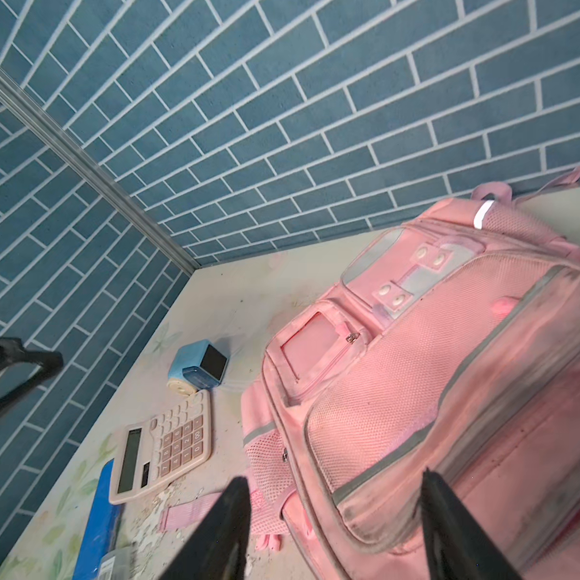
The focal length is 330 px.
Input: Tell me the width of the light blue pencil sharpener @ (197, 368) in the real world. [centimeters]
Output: I'd estimate 8.5 centimeters.
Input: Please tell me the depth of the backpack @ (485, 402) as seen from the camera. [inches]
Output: It's 7.6 inches away.
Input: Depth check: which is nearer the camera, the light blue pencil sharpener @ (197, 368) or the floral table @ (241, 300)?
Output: The light blue pencil sharpener, by the look of it.
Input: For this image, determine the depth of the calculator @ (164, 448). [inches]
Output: Around 19.1 inches.
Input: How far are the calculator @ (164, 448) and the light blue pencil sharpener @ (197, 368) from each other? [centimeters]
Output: I'd say 11.6 centimeters.
